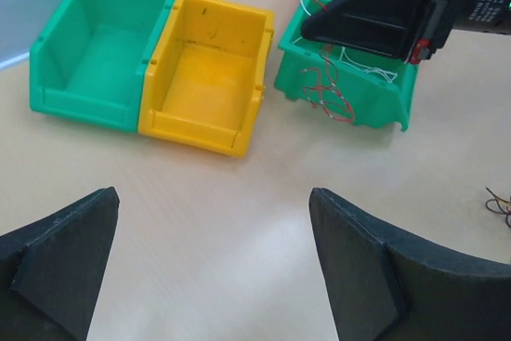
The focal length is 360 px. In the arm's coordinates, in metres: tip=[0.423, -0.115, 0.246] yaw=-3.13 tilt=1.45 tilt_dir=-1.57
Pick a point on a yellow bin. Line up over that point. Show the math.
Yellow bin: pixel (203, 94)
Spot straight below the gripper: (201, 301)
Offset right in the image ≈ -0.007 m
Offset up in the image ≈ 0.245 m
Image right, in the arm's axes = (cos(yaw), sin(yaw)) = (cos(-3.13), sin(-3.13)) = (-1.000, -0.012)
Image up, in the arm's axes = (-sin(yaw), cos(yaw)) = (0.012, -1.000)
Move = offset right × image right + offset up × image up = -0.007 × (-1.000, -0.012) + 0.245 × (0.012, -1.000) = (0.010, -0.245) m
Target = tip + move = (0.423, -0.115) + (0.010, -0.245) = (0.433, -0.360) m
Length of the move = √(0.010² + (-0.245)²) = 0.245 m
Lined up before moving (within 0.02 m)? 0.245 ≥ 0.02, so no
